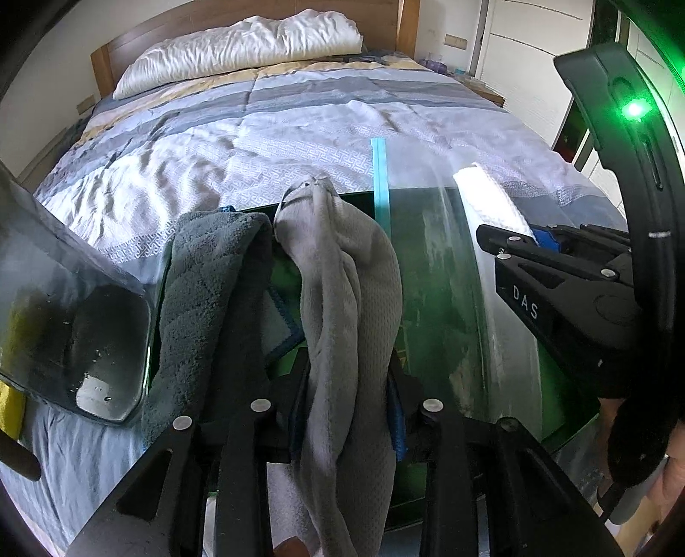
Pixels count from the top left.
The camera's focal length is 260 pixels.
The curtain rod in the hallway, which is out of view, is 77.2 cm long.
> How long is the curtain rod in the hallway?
The curtain rod in the hallway is 77.2 cm long.
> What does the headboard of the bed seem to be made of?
Brown wood
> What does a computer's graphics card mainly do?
Renders images for display
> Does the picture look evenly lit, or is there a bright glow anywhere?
The room is fairly well lit, with a bright green glow from a small light at the upper right.
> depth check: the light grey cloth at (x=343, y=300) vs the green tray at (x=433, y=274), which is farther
green tray
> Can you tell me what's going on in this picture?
Black gripper jaws are around a grey cloth above a green container of cloths and other items on a bed, with another black gripper device at the right.
